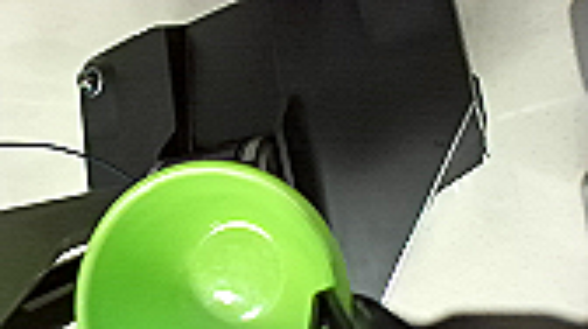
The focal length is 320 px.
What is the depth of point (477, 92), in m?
0.389
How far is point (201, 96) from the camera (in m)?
0.540
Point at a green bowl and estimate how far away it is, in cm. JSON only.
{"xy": [211, 253], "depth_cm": 18.3}
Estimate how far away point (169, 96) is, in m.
0.519
